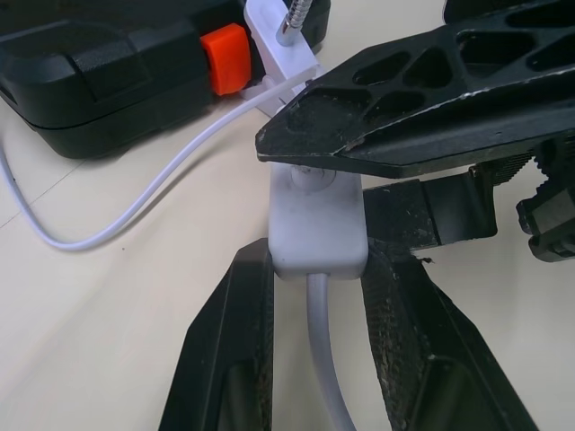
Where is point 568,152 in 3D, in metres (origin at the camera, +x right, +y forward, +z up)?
(0.073, 0.091, 0.017)

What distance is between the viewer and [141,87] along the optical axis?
0.198m

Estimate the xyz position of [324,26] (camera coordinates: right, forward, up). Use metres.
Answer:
(0.030, 0.279, 0.151)

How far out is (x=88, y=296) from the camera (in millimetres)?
177

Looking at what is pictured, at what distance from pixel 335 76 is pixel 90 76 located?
0.503 ft

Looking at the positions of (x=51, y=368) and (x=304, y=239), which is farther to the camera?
(x=51, y=368)

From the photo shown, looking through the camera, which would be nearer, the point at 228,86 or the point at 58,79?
the point at 58,79

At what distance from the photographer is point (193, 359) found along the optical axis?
0.196 ft

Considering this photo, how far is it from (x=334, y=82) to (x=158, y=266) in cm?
14.5

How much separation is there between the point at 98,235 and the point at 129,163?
58 mm

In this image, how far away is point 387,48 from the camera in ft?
0.242

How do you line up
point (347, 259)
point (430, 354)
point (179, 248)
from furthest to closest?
point (179, 248), point (347, 259), point (430, 354)

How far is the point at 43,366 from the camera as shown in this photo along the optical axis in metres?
0.156

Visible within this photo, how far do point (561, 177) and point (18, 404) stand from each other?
217 mm

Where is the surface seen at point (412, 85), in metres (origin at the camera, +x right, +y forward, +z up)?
(0.025, 0.070, 0.026)

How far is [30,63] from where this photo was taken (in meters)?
0.167

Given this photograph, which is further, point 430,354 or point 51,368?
point 51,368

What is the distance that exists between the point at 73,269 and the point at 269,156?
0.155 m

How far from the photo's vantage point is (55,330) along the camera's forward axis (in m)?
0.166

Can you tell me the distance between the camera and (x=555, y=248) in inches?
4.42

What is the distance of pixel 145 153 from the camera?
9.35 inches

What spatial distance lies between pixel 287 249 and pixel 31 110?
0.572ft

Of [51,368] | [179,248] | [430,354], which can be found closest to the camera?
[430,354]
